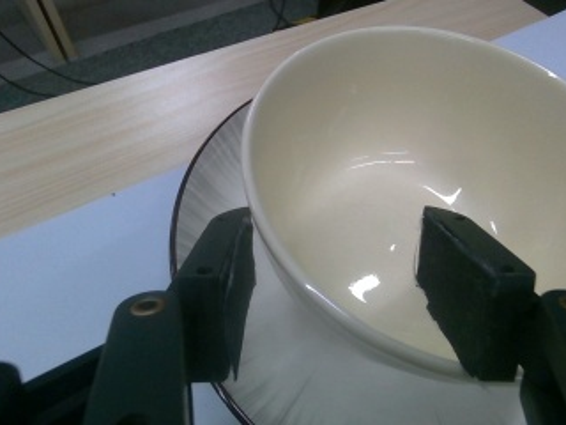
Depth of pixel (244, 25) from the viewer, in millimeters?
1466 mm

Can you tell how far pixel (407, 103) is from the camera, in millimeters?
152 mm

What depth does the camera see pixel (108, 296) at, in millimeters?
151 mm

